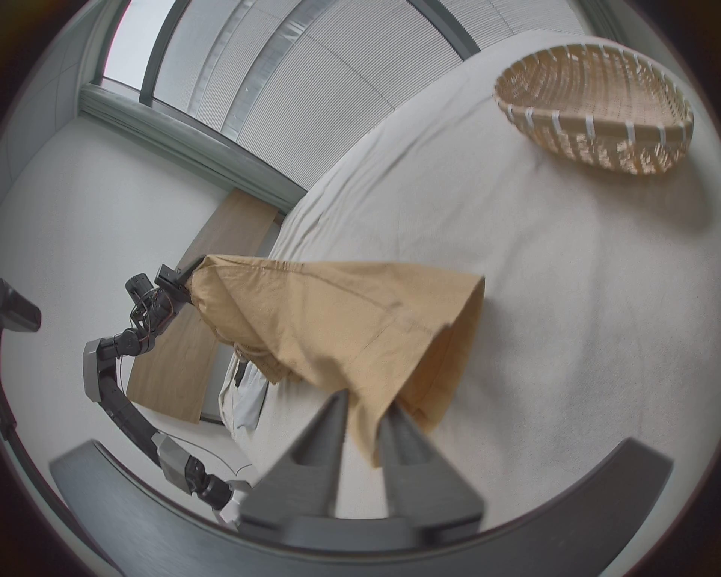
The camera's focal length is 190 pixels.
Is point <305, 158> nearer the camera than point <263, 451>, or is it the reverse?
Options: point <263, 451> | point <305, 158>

point <263, 451>

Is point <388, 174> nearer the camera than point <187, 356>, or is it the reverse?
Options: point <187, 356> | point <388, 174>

point <388, 174>

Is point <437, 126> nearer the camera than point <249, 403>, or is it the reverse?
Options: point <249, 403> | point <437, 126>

point <437, 126>

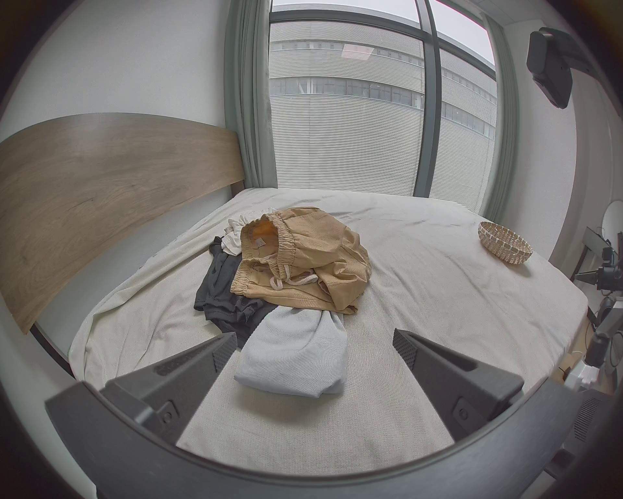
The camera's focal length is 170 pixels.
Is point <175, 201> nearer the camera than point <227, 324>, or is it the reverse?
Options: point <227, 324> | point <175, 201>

point <227, 324>

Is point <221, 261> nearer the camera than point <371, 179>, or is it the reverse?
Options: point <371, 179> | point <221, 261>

point <221, 261>

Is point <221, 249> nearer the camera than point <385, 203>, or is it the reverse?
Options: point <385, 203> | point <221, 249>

point <221, 249>

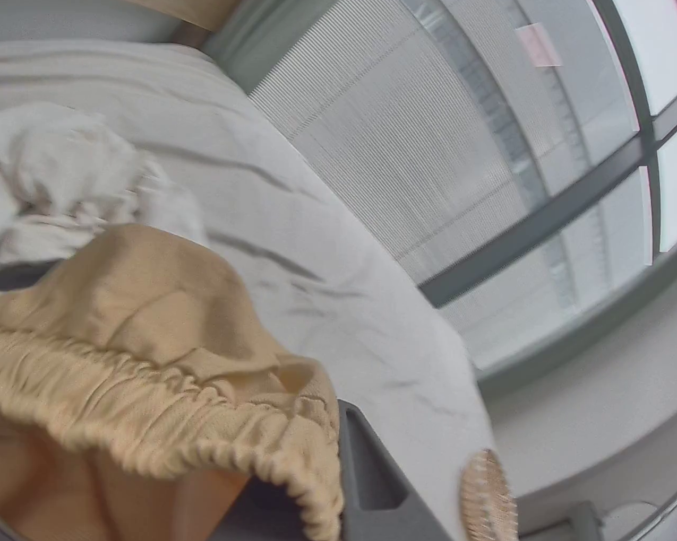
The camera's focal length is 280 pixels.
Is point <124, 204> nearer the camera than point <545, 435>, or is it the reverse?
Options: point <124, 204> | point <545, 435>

point <124, 204>

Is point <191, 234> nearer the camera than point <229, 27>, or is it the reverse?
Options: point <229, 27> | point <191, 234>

point <191, 234>

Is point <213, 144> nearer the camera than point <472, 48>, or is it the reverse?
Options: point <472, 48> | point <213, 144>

point <213, 144>

